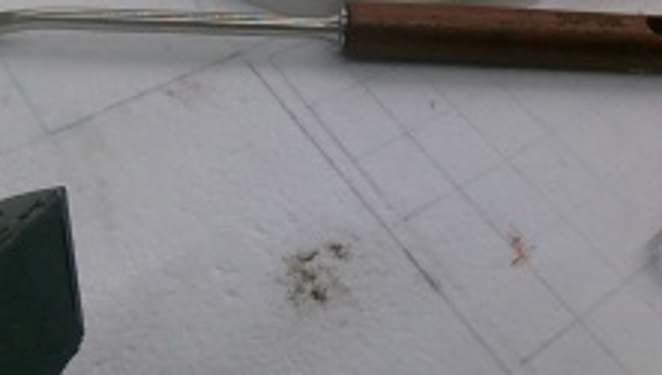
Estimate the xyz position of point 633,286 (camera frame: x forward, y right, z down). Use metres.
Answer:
(0.176, 0.081, 0.027)

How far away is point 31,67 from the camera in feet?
0.653

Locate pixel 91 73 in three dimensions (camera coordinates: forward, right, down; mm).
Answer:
(200, -74, -35)

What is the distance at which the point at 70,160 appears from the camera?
18.1 cm

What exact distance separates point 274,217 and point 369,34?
0.219 feet

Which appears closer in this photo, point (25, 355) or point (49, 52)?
point (25, 355)

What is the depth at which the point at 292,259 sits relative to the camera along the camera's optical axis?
6.72 inches

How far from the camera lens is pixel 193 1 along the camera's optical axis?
8.73 inches

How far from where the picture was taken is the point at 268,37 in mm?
215

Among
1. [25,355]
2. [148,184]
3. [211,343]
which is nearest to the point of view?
[25,355]

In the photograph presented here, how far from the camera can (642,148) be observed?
0.666ft

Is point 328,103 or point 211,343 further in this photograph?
point 328,103

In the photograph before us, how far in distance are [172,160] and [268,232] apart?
3.6cm

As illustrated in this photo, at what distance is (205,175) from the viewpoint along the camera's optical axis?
0.599ft

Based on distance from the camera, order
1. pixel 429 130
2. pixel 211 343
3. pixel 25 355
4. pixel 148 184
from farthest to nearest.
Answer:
pixel 429 130, pixel 148 184, pixel 211 343, pixel 25 355

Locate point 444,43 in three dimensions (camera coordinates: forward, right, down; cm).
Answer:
(20.5, 3.6, -4.5)

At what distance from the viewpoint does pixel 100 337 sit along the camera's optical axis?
0.154m

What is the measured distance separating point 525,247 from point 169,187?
0.099 metres

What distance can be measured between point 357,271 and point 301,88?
2.54 inches

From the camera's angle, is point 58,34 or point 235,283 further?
point 58,34

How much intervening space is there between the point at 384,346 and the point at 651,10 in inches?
6.68

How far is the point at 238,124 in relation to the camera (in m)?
0.194

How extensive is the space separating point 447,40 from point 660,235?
8.5 centimetres
